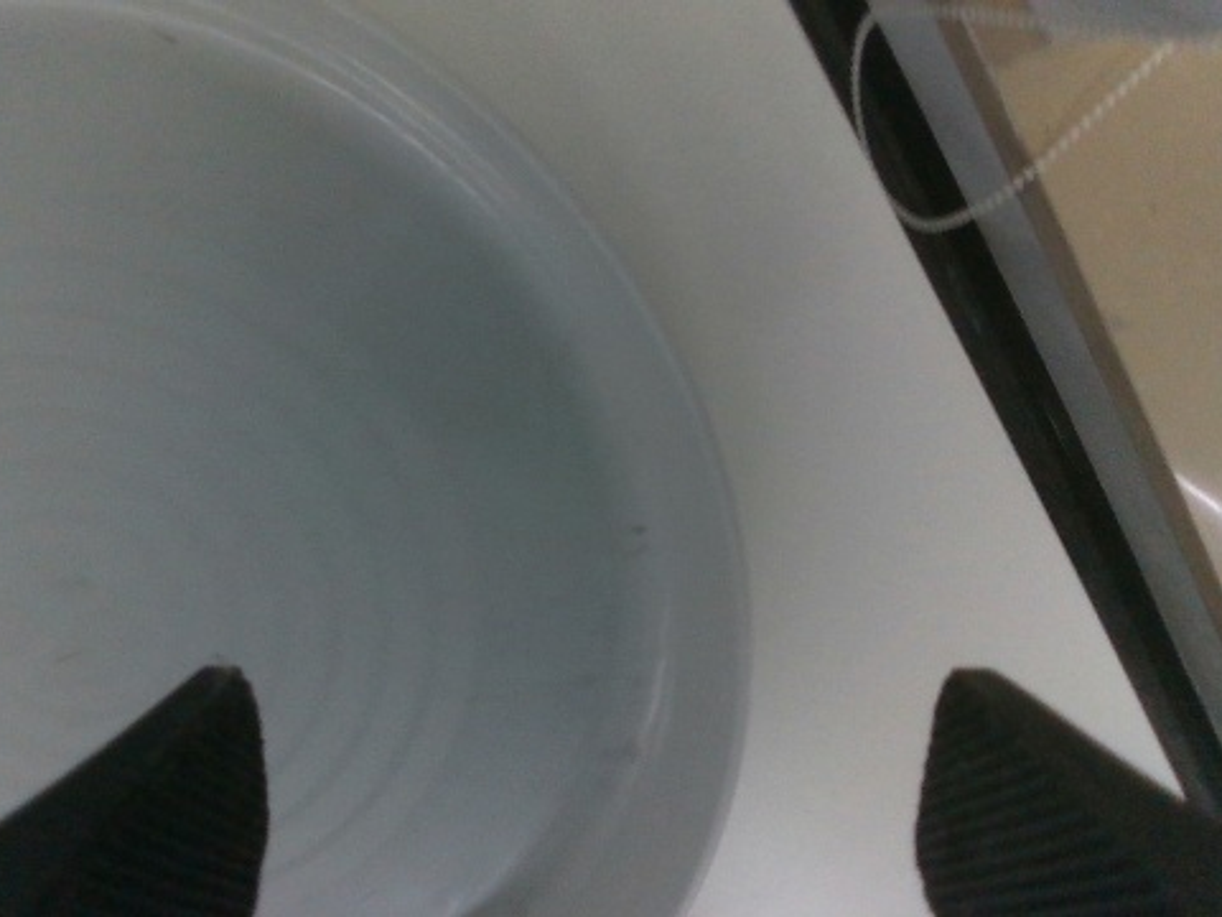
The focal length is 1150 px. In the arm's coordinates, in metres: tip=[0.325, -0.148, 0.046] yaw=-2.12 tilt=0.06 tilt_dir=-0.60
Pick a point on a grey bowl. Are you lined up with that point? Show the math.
Grey bowl: pixel (227, 459)
Where the gripper would land: (566, 571)
Gap right in the image ≈ -0.049 m
Gap up in the image ≈ 0.019 m
Image right, in the arm's axes = (cos(yaw), sin(yaw)) = (cos(-2.12), sin(-2.12)) = (-0.522, -0.853)
Image up, in the arm's axes = (-sin(yaw), cos(yaw)) = (0.853, -0.522)
Move = gap right * image right + gap up * image up = -0.049 * (-0.522, -0.853) + 0.019 * (0.853, -0.522) = (0.042, 0.032) m
Goal = tip + move = (0.325, -0.148) + (0.042, 0.032) = (0.367, -0.116) m
Length of the move = sqrt(0.042^2 + 0.032^2) = 0.053 m
Lined up (within 0.02 m)? 0.053 >= 0.02, so no
